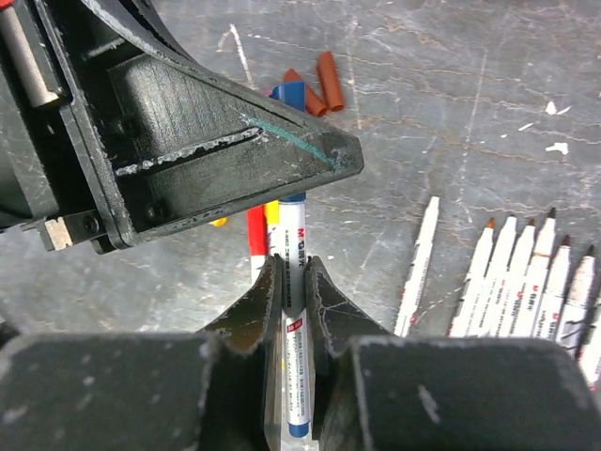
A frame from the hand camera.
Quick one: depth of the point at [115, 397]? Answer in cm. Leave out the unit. 3.1
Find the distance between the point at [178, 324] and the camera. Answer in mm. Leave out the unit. 284
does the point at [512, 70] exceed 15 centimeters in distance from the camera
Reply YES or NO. YES
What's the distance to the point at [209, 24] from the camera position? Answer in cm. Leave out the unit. 30.3
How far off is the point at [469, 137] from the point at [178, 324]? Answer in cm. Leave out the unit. 24.7
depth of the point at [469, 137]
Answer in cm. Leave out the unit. 23.3
